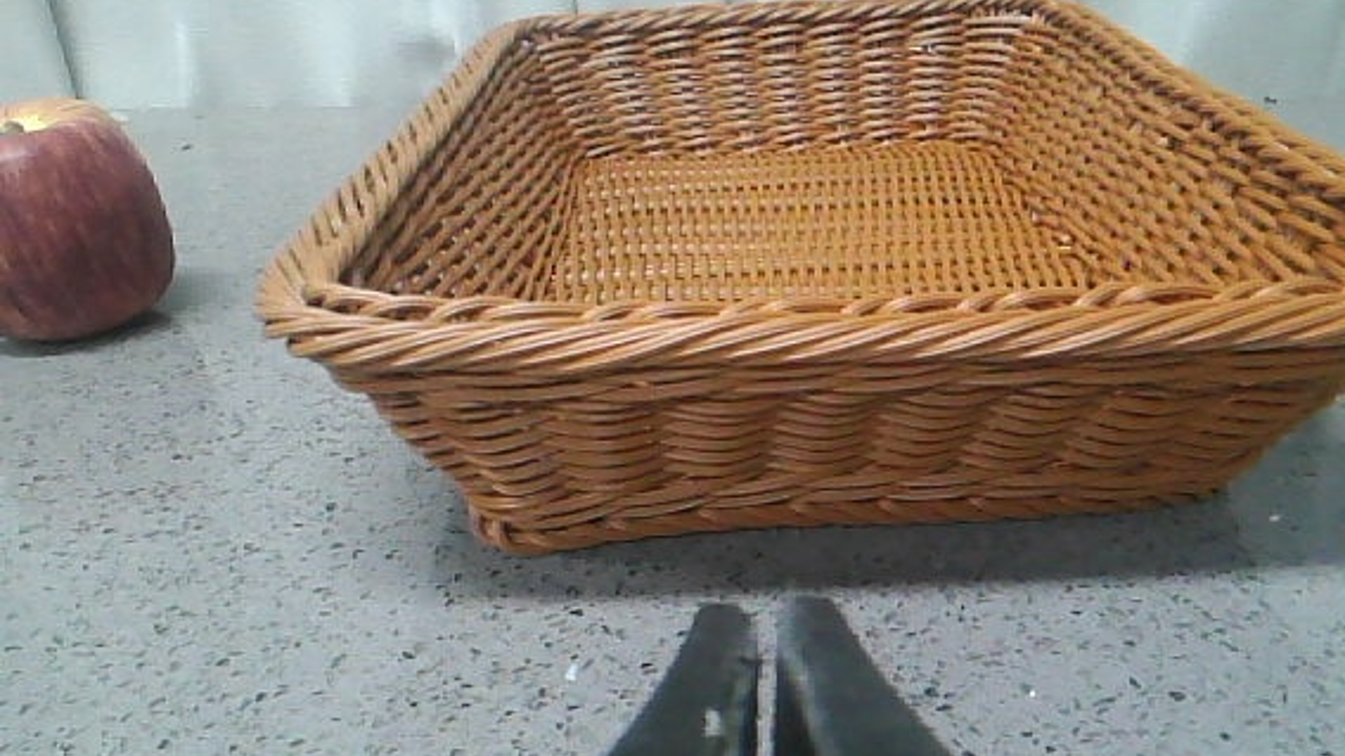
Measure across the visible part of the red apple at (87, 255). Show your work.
Real size: about 7.0 cm
Edge pixels: (87, 105), (87, 337)
Size in the image = 337 - 105 = 232 px
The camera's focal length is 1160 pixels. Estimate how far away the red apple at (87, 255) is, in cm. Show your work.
Distance from the camera = focal length * real size / size in the image = 1160 * 7.0 / 232 = 35.0 cm
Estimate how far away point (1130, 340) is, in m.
0.208
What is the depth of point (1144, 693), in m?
0.217
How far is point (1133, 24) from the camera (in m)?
0.624
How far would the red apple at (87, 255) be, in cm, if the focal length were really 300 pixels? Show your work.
Distance from the camera = focal length * real size / size in the image = 300 * 7.0 / 232 = 9.1 cm
